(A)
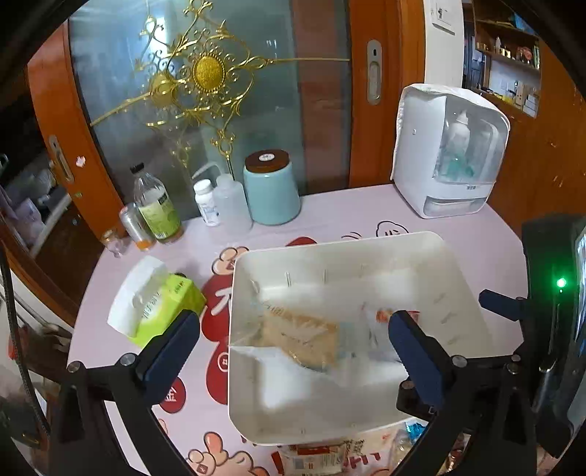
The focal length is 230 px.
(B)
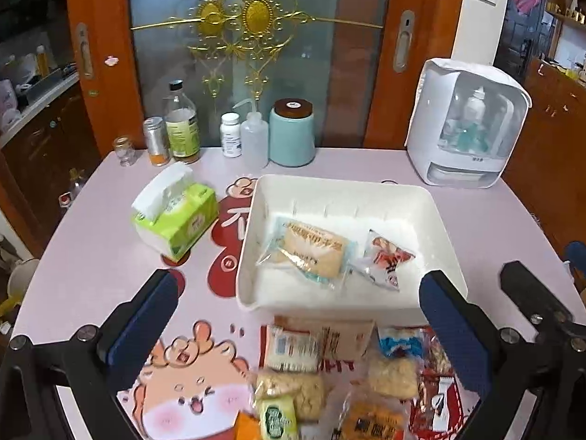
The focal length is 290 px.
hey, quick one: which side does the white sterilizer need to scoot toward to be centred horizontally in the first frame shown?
Left.
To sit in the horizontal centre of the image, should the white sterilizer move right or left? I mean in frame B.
Left.
